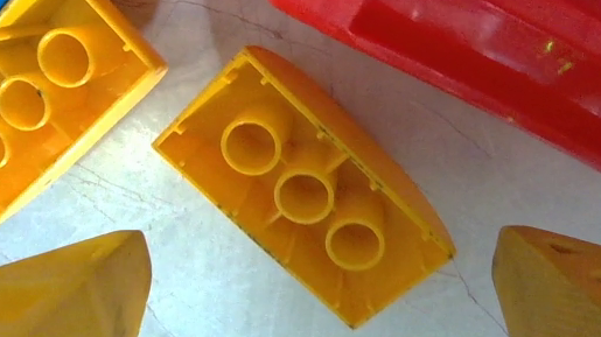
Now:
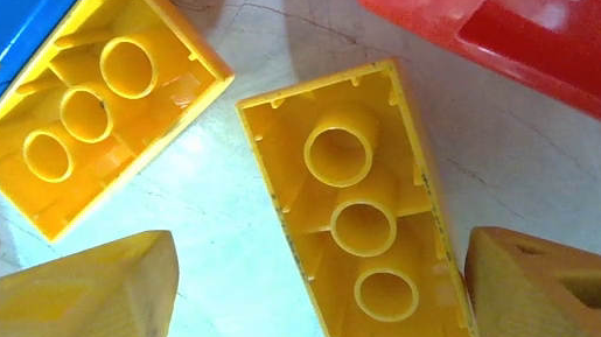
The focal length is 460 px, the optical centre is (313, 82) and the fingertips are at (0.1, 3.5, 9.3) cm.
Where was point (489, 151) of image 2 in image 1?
[401, 135]
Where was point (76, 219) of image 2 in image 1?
[12, 205]
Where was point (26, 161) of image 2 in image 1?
out of view
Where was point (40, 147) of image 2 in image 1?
out of view
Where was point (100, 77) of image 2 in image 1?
[38, 67]
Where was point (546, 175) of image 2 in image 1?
[450, 156]
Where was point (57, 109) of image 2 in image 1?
out of view
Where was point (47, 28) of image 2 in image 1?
out of view
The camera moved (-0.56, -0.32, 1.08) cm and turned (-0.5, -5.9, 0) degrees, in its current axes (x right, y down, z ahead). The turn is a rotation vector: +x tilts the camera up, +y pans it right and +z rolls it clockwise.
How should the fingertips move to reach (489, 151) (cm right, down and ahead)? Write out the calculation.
Same point in image 1: (401, 135)
Lens distortion: small
Corrected for the turn = (401, 135) rotated by (0.5, 5.9, 0) degrees = (451, 132)
Parallax in x = 451 - 489 = -38 px
Pixels from centre = 451 - 313 = 138 px
Depth = (focal length · move right - pixels from centre · move ahead) / parallax = (460 · (-0.56) - 138 · 1.08) / (-38) = (-257.6 - 149.04) / (-38) = -406.64 / (-38) = 10.7 cm
Right of the camera = (x - centre x) · depth / focal length = (489 - 313) · 10.7 / 460 = 4.1 cm
Down from the camera = (y - centre y) · depth / focal length = (151 - 82) · 10.7 / 460 = 1.6 cm
From the fingertips = (right, down, depth) - fingertips = (4.1, 1.6, 10.7) - (0.1, 3.5, 9.3) = (4.0, -1.9, 1.4) cm
If I closed now, would that point be between the fingertips? no
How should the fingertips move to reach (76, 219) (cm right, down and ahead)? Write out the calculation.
Same point in image 1: (12, 205)
Lens distortion: small
Corrected for the turn = (12, 205) rotated by (0.5, 5.9, 0) degrees = (76, 194)
Parallax in y = 194 - 219 = -25 px
Pixels from centre = 194 - 82 = 112 px
Depth = (focal length · move down - pixels from centre · move ahead) / parallax = (460 · (-0.32) - 112 · 1.08) / (-25) = (-147.2 - 120.96) / (-25) = -268.16 / (-25) = 10.7 cm
Right of the camera = (x - centre x) · depth / focal length = (76 - 313) · 10.7 / 460 = -5.5 cm
Down from the camera = (y - centre y) · depth / focal length = (219 - 82) · 10.7 / 460 = 3.2 cm
From the fingertips = (right, down, depth) - fingertips = (-5.5, 3.2, 10.7) - (0.1, 3.5, 9.3) = (-5.6, -0.3, 1.4) cm
If I closed now, would that point be between the fingertips? no
